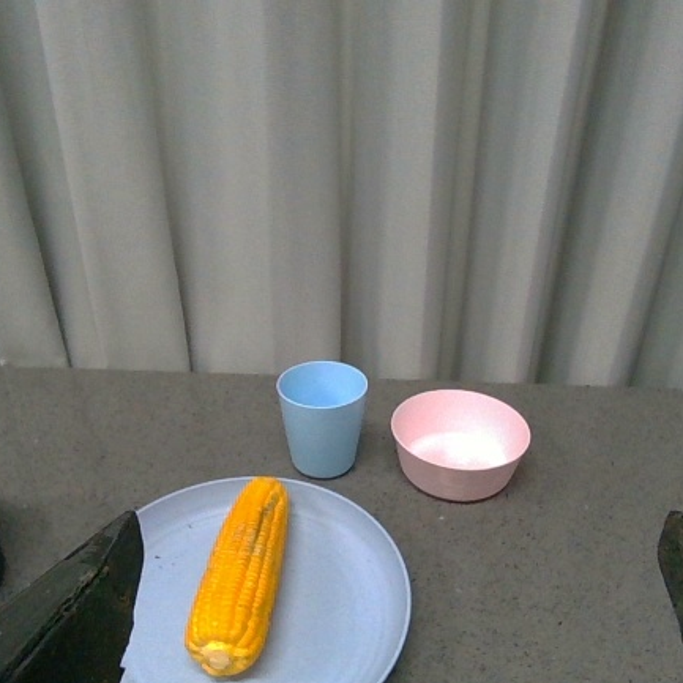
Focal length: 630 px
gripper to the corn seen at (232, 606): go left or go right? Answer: Pretty sure it's left.
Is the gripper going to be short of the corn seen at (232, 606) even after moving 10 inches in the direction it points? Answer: nope
